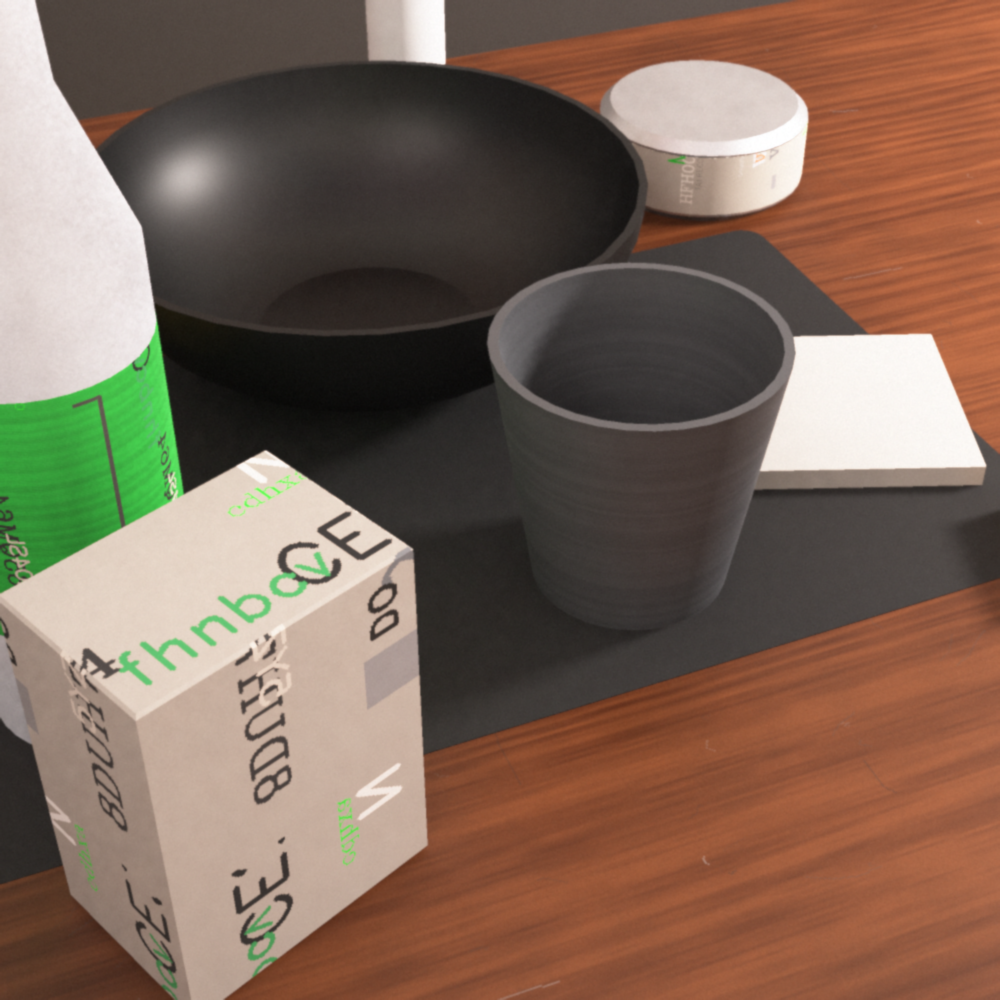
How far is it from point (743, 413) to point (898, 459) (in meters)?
0.12

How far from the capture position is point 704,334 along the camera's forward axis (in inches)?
19.50

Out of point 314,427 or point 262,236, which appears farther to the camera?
point 262,236

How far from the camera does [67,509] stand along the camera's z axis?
40.1 centimetres

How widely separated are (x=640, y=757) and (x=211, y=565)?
145 mm

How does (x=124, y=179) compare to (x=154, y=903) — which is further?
(x=124, y=179)

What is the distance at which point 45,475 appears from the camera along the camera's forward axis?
39.4cm

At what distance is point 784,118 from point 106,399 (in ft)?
1.23

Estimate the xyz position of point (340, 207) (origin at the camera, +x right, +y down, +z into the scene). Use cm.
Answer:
(-6.3, -11.5, 65.8)

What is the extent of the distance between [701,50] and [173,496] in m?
0.48

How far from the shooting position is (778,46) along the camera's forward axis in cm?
81.5

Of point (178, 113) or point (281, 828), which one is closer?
point (281, 828)

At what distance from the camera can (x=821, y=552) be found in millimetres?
516

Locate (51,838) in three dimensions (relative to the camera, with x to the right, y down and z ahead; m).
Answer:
(-0.115, 0.087, 0.429)

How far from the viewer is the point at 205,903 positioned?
36.8 centimetres

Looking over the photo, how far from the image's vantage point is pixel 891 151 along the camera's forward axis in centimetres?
72.7

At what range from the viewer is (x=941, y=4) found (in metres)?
0.85
